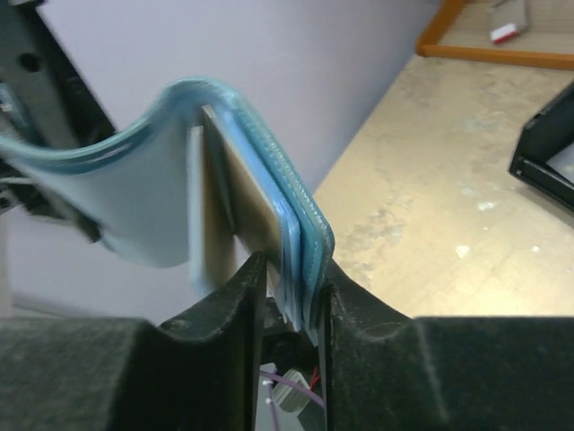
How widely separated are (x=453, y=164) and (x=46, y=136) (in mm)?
533

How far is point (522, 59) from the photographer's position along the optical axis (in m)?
0.52

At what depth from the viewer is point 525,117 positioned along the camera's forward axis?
0.49m

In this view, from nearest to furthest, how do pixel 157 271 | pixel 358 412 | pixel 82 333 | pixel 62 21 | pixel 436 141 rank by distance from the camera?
pixel 82 333 → pixel 358 412 → pixel 62 21 → pixel 436 141 → pixel 157 271

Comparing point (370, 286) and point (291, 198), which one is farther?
point (370, 286)

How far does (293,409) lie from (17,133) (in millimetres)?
530

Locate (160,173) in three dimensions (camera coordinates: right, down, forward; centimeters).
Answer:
(-4.4, -1.5, 11.7)

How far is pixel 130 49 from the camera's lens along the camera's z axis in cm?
51.3

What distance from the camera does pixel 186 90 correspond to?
114 mm

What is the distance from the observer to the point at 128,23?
1.633 feet

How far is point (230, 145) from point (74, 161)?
45mm

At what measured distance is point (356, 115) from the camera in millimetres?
735

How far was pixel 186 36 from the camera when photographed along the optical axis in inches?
21.09

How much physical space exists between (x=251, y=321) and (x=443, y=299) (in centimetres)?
43.8

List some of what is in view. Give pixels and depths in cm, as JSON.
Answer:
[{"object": "tan credit card", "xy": [240, 194], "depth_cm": 13.2}]

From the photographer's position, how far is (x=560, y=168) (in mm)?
428

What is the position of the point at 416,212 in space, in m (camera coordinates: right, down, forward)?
(0.194, -0.013, 0.553)

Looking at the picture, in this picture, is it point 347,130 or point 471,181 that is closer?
point 471,181
